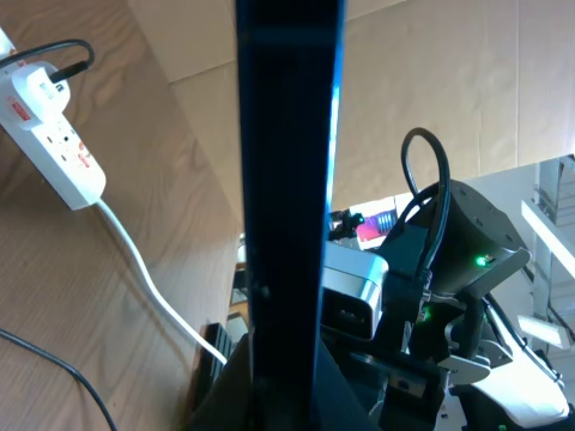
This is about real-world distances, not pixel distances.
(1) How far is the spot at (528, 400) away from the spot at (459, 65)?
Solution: about 600 mm
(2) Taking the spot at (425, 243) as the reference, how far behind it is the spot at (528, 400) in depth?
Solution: about 153 mm
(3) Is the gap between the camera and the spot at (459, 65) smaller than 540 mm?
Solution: nope
